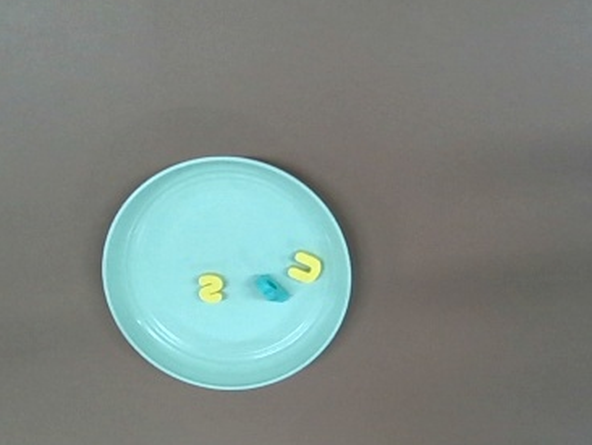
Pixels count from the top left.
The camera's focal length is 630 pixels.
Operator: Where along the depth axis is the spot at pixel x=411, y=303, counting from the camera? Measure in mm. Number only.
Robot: 531
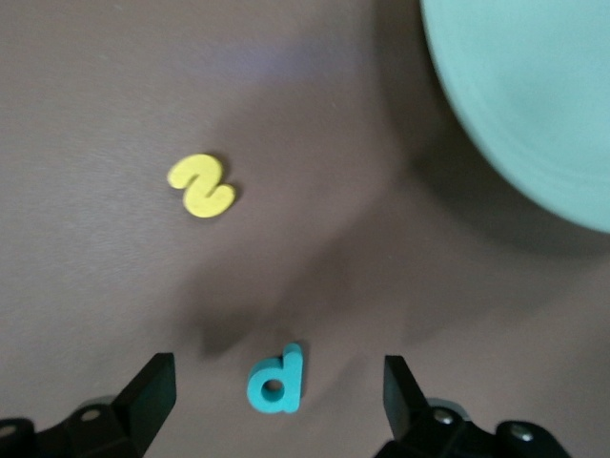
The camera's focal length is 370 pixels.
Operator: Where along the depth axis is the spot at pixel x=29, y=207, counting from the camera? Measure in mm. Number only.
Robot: 149
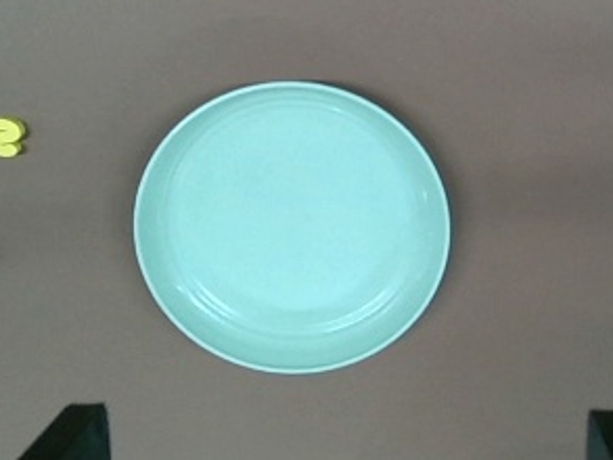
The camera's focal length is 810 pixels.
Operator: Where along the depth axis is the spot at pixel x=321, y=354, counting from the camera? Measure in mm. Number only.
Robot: 559
